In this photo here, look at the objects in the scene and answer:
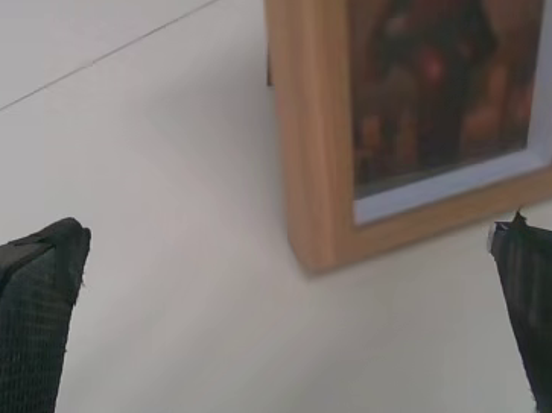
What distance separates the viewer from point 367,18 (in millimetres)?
164

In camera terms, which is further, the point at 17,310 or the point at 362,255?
the point at 362,255

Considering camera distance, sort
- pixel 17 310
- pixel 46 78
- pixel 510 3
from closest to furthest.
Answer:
pixel 17 310, pixel 510 3, pixel 46 78

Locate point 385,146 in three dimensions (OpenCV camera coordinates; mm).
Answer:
(34, -19, 190)

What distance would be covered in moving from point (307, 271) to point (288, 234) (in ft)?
0.047

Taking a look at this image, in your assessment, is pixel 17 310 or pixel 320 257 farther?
pixel 320 257

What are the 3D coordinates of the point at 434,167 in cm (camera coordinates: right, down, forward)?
(5.3, -1.3, 20.4)

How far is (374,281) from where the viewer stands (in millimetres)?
210

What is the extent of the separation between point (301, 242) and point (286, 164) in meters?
0.027

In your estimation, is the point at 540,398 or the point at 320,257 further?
the point at 320,257

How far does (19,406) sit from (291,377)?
0.121 meters

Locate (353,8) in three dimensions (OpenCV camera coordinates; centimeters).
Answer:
(2.1, -5.3, 16.0)

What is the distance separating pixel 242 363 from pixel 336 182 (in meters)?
0.063

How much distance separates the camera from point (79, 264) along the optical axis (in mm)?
101

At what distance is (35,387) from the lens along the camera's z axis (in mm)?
78

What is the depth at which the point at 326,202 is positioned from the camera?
184 mm

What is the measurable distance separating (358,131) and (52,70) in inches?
6.70

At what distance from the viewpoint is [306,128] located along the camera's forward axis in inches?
6.83

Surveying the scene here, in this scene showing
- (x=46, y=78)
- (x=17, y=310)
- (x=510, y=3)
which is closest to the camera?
(x=17, y=310)

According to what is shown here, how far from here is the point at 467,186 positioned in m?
0.206

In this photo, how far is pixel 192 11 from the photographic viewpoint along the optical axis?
31.5cm

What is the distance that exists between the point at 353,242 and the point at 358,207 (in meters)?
0.011

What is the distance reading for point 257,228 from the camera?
0.728 feet
